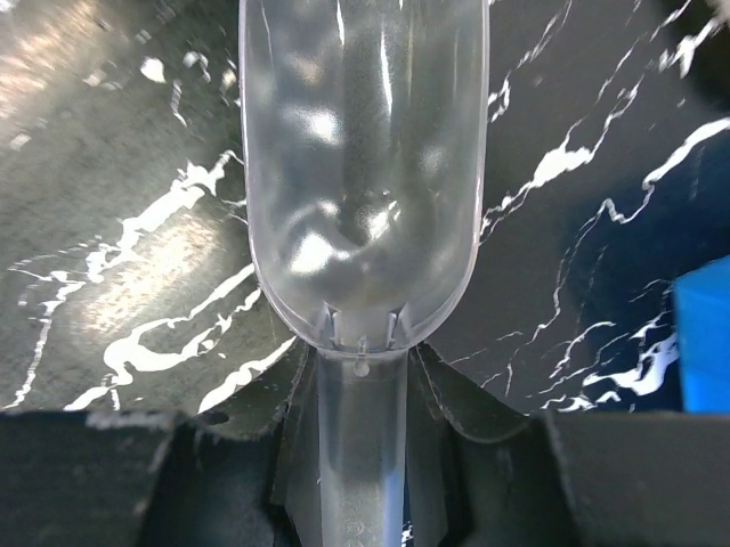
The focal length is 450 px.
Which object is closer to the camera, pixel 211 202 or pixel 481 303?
pixel 211 202

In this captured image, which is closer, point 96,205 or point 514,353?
point 96,205

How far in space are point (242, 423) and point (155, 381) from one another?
0.118m

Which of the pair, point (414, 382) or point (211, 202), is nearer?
point (414, 382)

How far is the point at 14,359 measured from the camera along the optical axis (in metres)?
0.158

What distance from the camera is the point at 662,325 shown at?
0.224 meters

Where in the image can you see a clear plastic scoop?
[359, 171]

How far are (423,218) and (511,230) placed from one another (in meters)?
0.061

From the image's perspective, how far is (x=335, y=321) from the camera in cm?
12.7

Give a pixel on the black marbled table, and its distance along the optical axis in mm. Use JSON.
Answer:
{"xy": [137, 228], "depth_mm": 155}

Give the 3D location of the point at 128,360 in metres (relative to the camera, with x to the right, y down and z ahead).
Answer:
(-0.091, 0.031, 0.167)

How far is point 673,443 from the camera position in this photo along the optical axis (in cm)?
3.2

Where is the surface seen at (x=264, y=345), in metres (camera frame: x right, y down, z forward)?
(-0.042, 0.027, 0.178)

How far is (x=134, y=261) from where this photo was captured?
158 mm

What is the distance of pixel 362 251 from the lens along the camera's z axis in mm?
141

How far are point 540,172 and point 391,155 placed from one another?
0.076 meters

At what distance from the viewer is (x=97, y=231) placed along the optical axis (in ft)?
0.499

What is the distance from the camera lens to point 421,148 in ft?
0.477

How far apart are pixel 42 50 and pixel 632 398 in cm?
29.0
